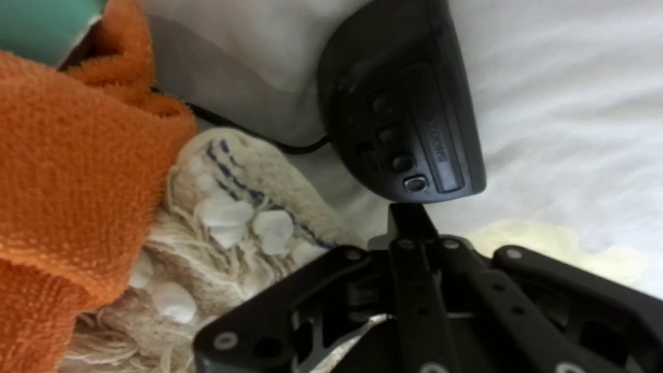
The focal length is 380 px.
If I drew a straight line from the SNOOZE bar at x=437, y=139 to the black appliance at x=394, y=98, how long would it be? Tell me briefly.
Straight-line distance, the SNOOZE bar at x=437, y=139 to the black appliance at x=394, y=98: 2.7 centimeters.
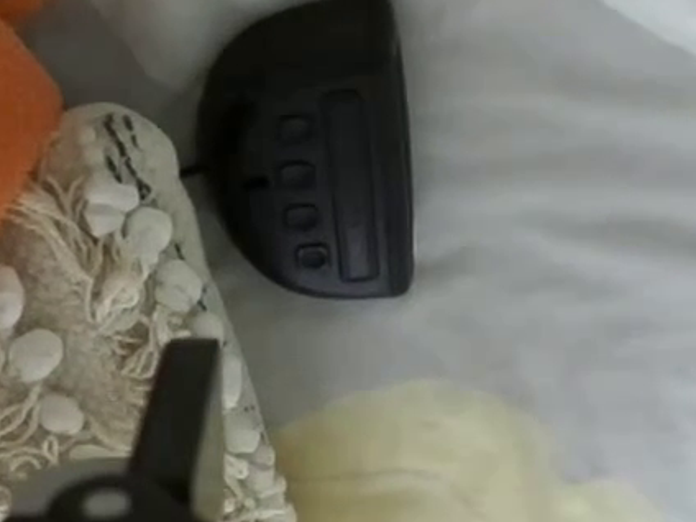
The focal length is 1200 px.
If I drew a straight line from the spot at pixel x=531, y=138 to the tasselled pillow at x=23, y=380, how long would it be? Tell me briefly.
Straight-line distance, the spot at pixel x=531, y=138 to the tasselled pillow at x=23, y=380: 19.2 centimeters.
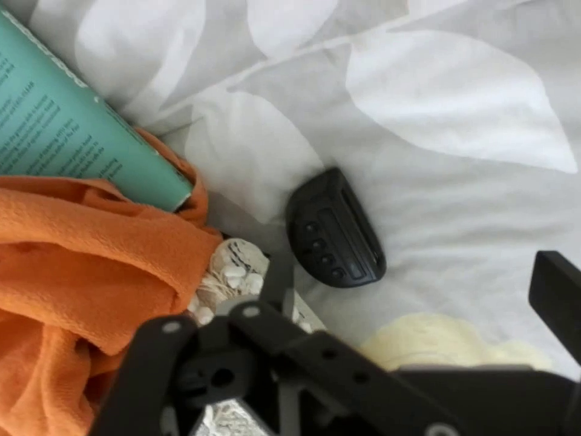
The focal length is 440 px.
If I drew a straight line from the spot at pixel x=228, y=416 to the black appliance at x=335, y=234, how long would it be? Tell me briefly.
Straight-line distance, the spot at pixel x=228, y=416 to the black appliance at x=335, y=234: 15.5 centimeters.
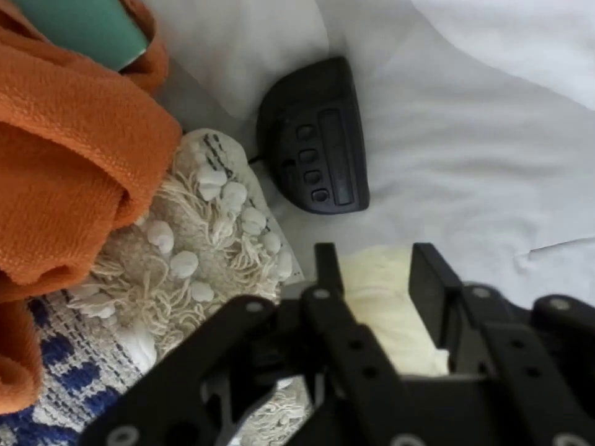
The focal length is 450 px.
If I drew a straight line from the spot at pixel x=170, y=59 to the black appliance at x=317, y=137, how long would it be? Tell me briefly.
Straight-line distance, the spot at pixel x=170, y=59 to the black appliance at x=317, y=137: 9.4 centimeters.
